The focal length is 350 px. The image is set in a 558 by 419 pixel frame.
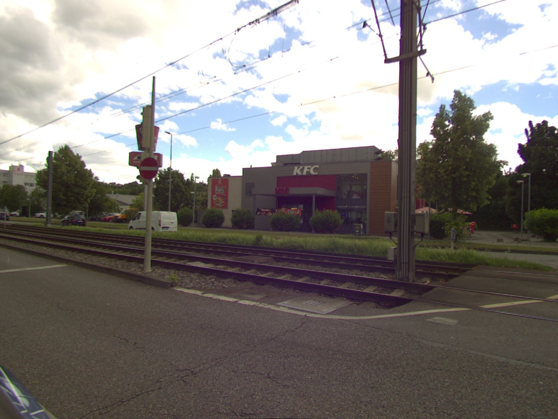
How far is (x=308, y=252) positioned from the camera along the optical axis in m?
13.3

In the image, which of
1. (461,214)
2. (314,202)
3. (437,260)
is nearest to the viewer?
(437,260)

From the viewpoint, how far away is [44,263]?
10414mm

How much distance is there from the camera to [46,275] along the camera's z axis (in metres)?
8.24

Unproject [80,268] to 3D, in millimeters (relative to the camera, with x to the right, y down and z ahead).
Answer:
(-5163, 1484, 9125)

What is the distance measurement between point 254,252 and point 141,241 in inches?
338

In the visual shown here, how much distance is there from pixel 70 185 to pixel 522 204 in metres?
62.5

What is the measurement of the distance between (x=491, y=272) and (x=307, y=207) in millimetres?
32916

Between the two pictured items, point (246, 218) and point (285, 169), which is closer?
point (246, 218)

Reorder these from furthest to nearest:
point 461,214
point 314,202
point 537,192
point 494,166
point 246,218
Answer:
point 537,192 > point 246,218 > point 314,202 > point 461,214 > point 494,166

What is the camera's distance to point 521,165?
41.9 m

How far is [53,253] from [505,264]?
14.4 meters

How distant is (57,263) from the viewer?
33.8 feet

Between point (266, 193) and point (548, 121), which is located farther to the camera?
point (548, 121)

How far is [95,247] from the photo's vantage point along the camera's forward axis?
1600 centimetres

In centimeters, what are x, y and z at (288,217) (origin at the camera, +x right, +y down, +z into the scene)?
(100, 77, 3445)

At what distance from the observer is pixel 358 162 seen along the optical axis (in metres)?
38.1

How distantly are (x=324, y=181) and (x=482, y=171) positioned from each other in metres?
20.7

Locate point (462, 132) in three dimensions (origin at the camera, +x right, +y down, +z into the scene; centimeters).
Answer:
(1107, -450, 2078)

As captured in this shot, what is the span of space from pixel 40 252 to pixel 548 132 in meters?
51.9

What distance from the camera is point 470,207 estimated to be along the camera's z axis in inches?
890

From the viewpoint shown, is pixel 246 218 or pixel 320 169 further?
pixel 320 169

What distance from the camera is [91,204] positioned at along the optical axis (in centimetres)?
6393
